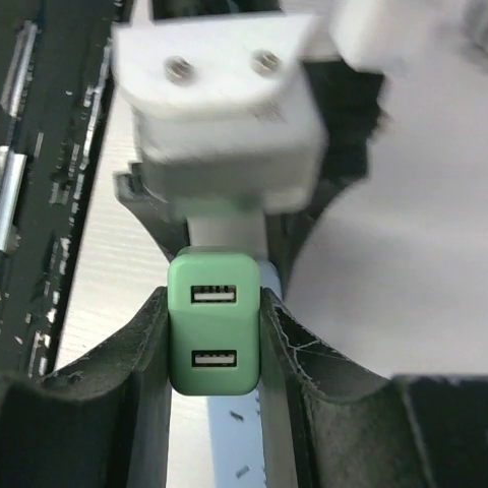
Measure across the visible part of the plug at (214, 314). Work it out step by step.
Real size ≈ 4.0 cm
Opposite edges: (214, 251), (214, 394)
Size in pixels = 394 − 251 = 143 px
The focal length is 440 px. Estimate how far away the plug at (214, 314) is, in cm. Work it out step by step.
Distance = focal length × real size ÷ size in pixels = 440 × 4.0 ÷ 143 = 12.3 cm
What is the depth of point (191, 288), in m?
0.120
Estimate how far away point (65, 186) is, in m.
0.301
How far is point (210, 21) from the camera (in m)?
0.104
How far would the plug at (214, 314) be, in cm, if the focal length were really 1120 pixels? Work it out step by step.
Distance = focal length × real size ÷ size in pixels = 1120 × 4.0 ÷ 143 = 31.3 cm
